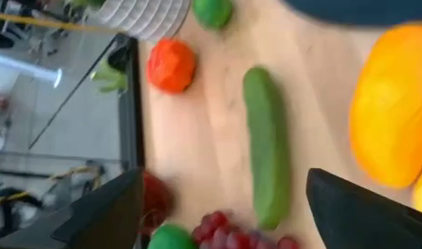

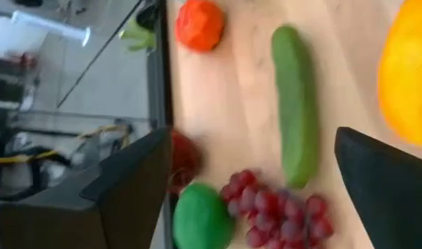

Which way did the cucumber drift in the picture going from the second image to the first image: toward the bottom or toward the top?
toward the bottom

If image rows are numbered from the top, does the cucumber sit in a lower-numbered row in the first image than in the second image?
no

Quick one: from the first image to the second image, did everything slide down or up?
up

